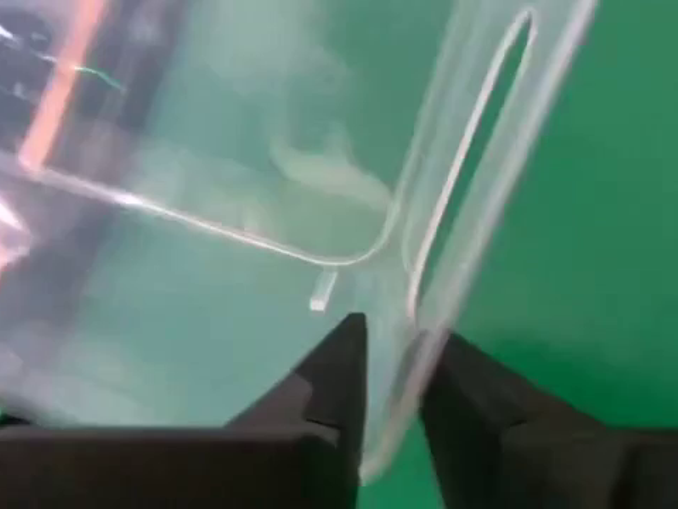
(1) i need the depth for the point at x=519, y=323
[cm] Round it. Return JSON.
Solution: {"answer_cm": 13}
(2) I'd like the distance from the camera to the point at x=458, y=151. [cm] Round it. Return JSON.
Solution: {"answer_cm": 13}
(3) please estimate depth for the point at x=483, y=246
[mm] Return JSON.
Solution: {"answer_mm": 137}
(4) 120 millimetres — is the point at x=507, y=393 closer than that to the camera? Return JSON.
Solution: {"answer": true}
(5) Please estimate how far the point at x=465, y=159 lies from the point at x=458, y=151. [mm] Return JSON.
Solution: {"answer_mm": 3}
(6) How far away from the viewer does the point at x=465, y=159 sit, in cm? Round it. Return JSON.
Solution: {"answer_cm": 13}
